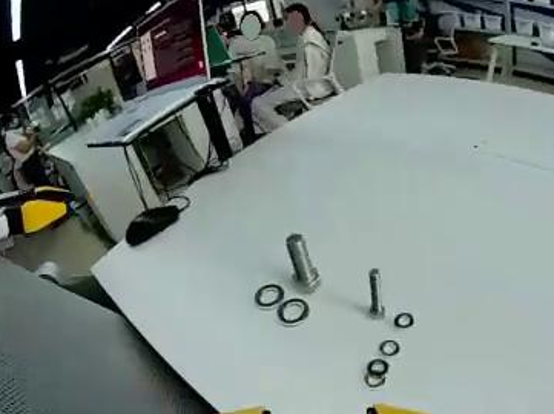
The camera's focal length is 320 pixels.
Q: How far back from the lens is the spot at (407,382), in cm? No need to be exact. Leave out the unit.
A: 23
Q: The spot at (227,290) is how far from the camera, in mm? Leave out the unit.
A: 386
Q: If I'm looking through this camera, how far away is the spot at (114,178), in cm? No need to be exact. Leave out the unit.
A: 224
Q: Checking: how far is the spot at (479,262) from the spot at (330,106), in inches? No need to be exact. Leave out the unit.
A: 27
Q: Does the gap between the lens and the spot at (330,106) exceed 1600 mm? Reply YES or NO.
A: NO
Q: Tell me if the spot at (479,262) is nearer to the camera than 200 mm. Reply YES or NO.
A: NO
